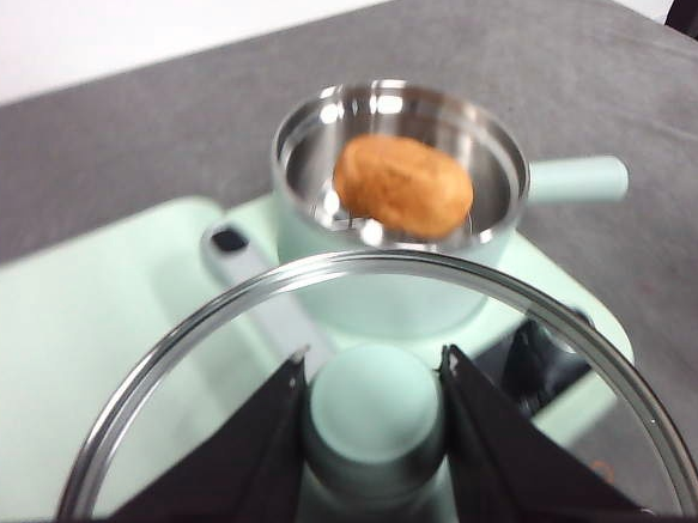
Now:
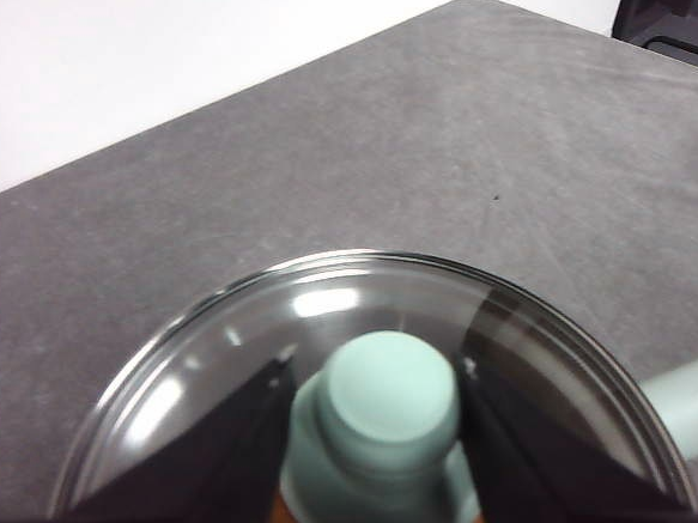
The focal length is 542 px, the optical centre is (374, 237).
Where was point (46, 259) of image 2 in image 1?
[205, 100]
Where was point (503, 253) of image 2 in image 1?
hidden
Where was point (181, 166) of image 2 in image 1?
[291, 58]
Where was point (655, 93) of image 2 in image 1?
[658, 58]
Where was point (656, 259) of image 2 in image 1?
hidden
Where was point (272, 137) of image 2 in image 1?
[356, 48]
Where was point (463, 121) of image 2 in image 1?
[500, 57]
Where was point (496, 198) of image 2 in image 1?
[509, 109]
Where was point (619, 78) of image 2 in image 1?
[633, 43]
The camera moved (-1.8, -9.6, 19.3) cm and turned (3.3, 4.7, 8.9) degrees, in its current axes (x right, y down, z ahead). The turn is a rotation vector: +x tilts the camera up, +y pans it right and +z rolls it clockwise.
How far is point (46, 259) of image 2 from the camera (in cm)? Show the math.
In image 1: (205, 100)
Lens distortion: small
With the camera's turn undone = (205, 100) rotated by (-3.3, -4.7, -8.9) degrees = (140, 161)
Parallax in y = 161 - 259 = -98 px
Pixels from centre = 161 - 237 = -76 px
Depth = (focal length * move down - pixels from centre * move ahead) / parallax = (542 * (-9.6) - (-76) * 19.3) / (-98) = (-5203.2 - (-1466.8)) / (-98) = -3736.4 / (-98) = 38.1 cm
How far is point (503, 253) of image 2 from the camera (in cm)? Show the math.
In image 1: hidden, so can't triangulate
Estimated depth ~ 40.2 cm
